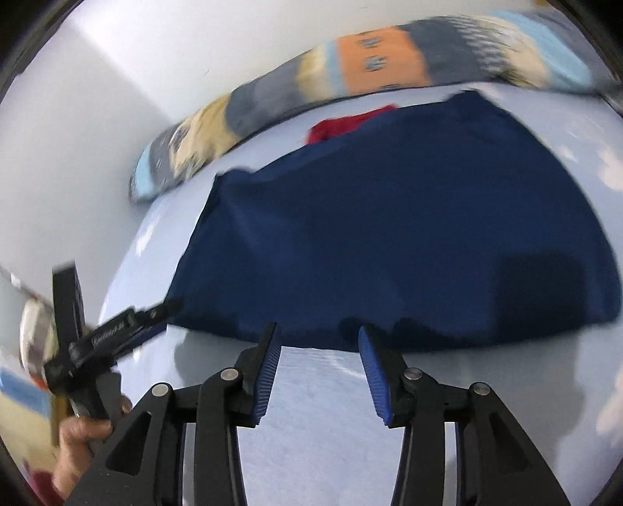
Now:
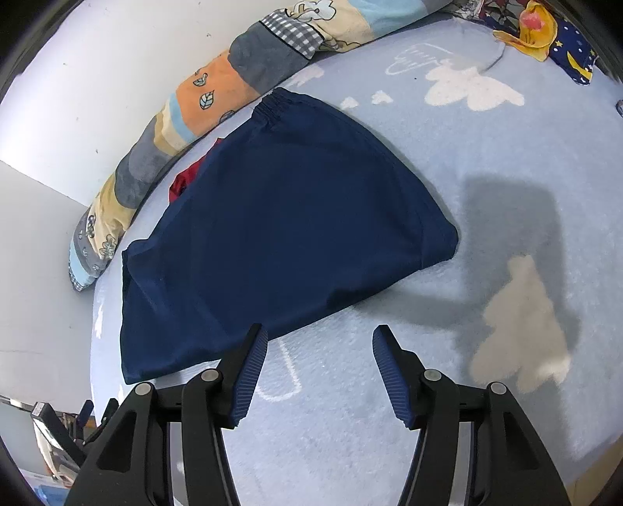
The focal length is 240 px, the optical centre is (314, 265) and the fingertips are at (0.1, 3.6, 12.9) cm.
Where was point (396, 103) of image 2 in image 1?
[581, 166]
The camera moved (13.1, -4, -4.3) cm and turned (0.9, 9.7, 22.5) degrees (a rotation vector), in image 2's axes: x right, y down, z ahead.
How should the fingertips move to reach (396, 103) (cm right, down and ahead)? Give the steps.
Same point in image 1: (581, 166)
Lens distortion: too large to triangulate
Depth ≈ 21.4 cm
Right of the camera ≈ 9.3 cm
Down from the camera ≈ -18.4 cm
From the fingertips = (right, down, depth) - fingertips = (9.3, -18.4, 21.4) - (0.1, 3.6, 12.9) = (9.2, -22.0, 8.5) cm
Between the fingers? no
